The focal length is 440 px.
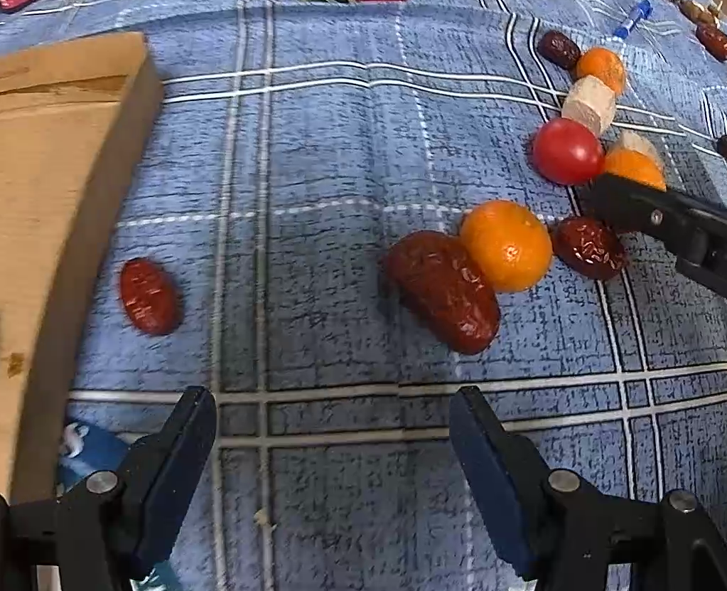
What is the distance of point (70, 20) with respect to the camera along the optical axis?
21.0 centimetres

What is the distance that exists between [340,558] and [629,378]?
0.417 ft

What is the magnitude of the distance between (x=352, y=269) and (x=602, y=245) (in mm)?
99

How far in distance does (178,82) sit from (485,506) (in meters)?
0.220

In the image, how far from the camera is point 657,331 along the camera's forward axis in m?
0.160

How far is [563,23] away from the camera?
0.237m

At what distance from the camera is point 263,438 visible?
0.132 m

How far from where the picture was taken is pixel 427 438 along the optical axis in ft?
0.455

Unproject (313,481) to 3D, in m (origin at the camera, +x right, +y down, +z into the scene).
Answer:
(-0.015, 0.059, 0.129)

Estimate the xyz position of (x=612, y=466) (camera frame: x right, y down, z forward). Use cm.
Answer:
(9.5, 6.5, 13.7)

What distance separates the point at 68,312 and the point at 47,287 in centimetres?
1.8

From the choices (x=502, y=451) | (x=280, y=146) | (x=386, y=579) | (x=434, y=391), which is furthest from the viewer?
(x=280, y=146)

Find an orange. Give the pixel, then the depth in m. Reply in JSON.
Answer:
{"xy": [506, 244], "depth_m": 0.140}

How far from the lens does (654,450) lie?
0.458ft

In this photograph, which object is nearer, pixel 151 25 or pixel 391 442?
pixel 391 442

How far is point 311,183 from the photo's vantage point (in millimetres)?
169

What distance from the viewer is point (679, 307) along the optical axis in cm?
16.5

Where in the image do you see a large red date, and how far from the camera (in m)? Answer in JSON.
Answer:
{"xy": [443, 289], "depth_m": 0.133}

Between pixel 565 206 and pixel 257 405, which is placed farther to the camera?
pixel 565 206
